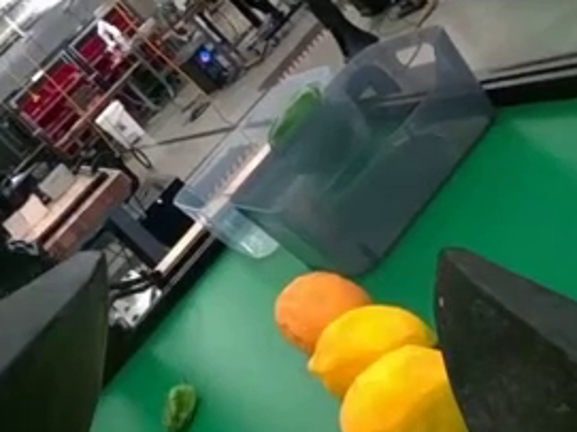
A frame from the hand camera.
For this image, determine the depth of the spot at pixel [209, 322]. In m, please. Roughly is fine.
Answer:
0.68 meters.
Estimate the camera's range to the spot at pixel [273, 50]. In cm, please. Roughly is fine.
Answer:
487 centimeters.
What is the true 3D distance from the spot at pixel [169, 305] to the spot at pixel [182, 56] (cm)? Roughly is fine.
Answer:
422 centimeters.
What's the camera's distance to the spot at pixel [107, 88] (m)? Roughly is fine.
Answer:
4.65 meters.
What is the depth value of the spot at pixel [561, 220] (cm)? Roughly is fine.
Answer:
42 centimeters.
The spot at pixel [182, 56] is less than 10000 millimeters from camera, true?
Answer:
Yes.
